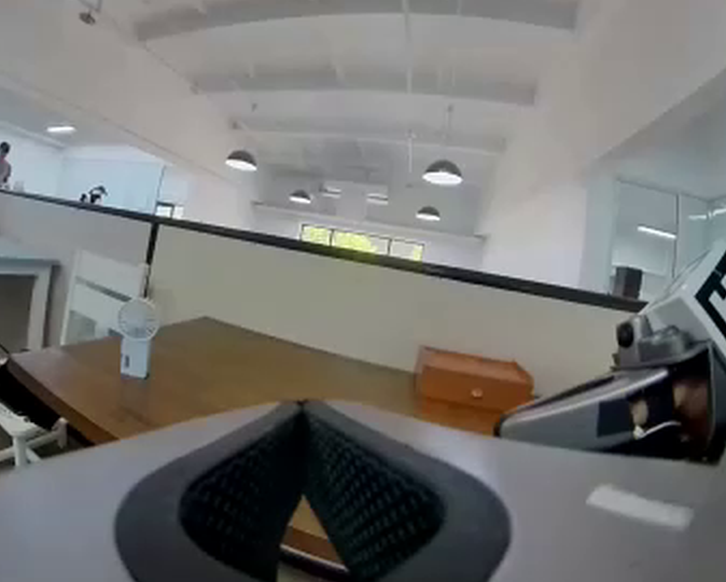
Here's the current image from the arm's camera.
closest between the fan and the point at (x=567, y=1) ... The fan
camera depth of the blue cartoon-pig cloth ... Not in the image
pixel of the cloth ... No cloth visible
